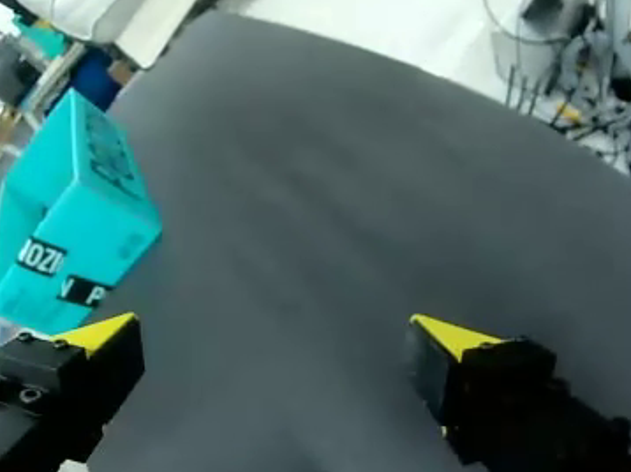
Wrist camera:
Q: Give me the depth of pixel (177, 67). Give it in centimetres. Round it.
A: Approximately 75 cm.
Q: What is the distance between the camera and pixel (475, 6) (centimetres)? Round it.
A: The depth is 144 cm.
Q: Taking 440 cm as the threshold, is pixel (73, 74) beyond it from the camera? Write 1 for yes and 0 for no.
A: 0
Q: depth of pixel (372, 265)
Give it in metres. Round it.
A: Estimated at 0.35 m.
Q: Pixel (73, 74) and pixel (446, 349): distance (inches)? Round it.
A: I get 118 in.
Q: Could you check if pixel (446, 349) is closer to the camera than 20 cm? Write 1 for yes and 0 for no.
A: 1
